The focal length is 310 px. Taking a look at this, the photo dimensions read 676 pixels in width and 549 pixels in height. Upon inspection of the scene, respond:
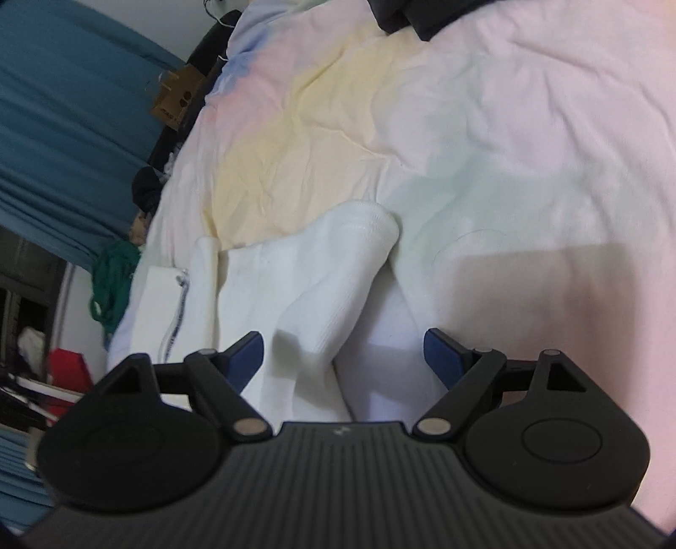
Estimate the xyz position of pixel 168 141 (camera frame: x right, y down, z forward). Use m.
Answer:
(-1.037, -0.732, 1.550)

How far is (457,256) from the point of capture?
166 mm

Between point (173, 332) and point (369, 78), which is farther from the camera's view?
point (173, 332)

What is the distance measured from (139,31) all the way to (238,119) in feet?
6.37

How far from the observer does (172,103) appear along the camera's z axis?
1.38 meters

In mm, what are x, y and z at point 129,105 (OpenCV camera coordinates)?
(-1308, -974, 1412)

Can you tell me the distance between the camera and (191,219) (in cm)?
46.3

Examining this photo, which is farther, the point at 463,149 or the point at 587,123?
the point at 463,149

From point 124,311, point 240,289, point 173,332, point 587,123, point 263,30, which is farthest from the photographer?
point 124,311

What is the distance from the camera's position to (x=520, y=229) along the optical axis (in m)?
0.15

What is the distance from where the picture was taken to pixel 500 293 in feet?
0.48

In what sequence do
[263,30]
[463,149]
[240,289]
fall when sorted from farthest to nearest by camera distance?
1. [263,30]
2. [240,289]
3. [463,149]

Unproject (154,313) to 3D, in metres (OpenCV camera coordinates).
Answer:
(-0.299, 0.076, 0.431)

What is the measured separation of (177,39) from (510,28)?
2.16 meters

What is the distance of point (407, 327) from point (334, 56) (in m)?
0.36

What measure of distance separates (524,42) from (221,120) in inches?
20.64

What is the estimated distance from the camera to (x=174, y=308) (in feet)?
1.29

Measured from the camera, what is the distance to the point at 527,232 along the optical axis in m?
0.14

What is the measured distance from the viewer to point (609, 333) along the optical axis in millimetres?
103

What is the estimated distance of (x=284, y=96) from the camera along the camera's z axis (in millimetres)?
400

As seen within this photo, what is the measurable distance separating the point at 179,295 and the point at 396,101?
1.195 feet

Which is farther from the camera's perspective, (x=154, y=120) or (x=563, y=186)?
(x=154, y=120)

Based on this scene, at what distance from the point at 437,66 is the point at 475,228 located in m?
0.17
